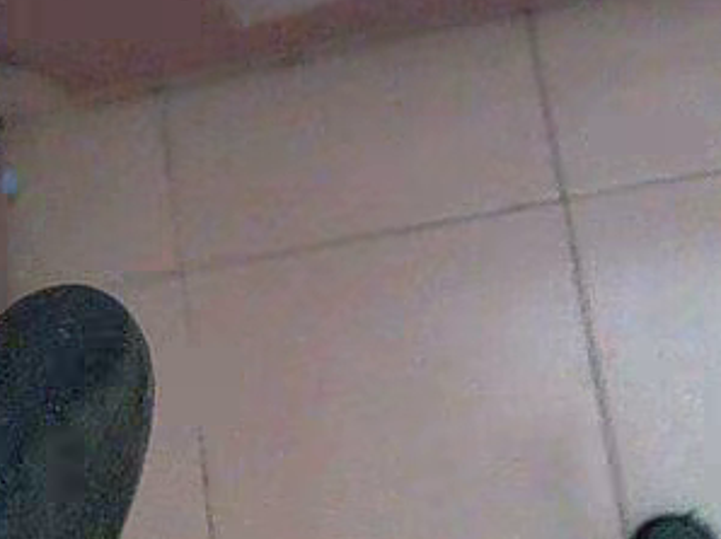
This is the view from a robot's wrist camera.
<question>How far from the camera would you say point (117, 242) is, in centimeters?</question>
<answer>Around 76.2 centimeters.</answer>
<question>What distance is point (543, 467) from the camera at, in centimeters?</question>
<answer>Maybe 66.8 centimeters.</answer>
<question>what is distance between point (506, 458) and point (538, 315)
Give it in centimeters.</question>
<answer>10.3 centimeters or so.</answer>
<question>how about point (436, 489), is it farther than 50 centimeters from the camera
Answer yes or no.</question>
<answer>yes</answer>
